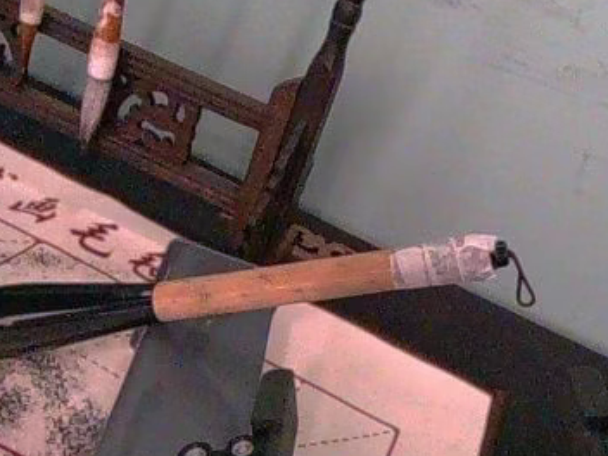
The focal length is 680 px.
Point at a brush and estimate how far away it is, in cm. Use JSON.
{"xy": [106, 35], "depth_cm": 30.5}
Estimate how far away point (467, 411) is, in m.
0.342
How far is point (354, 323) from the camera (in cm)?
37.1
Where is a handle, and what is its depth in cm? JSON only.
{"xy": [463, 259], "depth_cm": 20.9}
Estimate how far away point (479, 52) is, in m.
0.398
